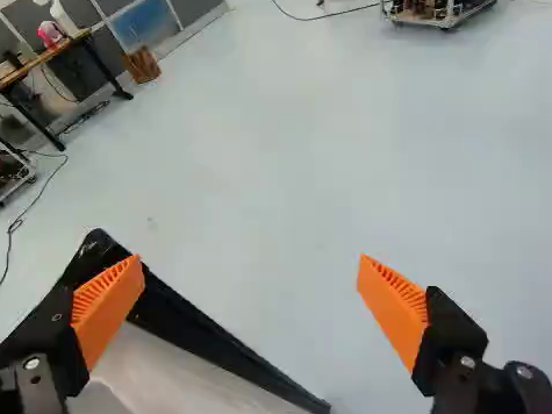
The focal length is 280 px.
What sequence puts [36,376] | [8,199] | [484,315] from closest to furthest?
[36,376], [484,315], [8,199]

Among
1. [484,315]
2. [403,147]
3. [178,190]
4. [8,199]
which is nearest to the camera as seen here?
[484,315]

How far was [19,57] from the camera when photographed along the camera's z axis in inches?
98.29

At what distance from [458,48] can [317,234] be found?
1.423m

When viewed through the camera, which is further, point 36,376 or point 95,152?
point 95,152

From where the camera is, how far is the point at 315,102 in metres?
1.731

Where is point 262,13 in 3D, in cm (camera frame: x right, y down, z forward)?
(-17.2, -233.0, 326.6)

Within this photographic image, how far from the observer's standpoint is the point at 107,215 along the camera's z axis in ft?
5.424

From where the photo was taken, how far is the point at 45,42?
2.491 m

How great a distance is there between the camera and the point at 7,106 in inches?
101.47

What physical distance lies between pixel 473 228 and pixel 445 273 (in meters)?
0.199

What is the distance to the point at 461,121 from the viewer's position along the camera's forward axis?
1.282 meters

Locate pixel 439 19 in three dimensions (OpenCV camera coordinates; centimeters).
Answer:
(96.8, -111.6, 168.9)

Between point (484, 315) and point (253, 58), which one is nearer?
point (484, 315)

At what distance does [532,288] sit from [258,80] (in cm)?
201.6

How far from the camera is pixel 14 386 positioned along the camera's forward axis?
9.3 cm

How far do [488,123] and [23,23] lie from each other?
3896 mm

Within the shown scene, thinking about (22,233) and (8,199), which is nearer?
(22,233)

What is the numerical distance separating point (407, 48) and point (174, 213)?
1.750 metres

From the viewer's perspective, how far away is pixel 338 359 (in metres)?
0.812

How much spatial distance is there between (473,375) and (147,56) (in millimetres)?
3621

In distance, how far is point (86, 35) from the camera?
2.639m

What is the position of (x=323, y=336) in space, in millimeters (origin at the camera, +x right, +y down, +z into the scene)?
(140, 390, 864)
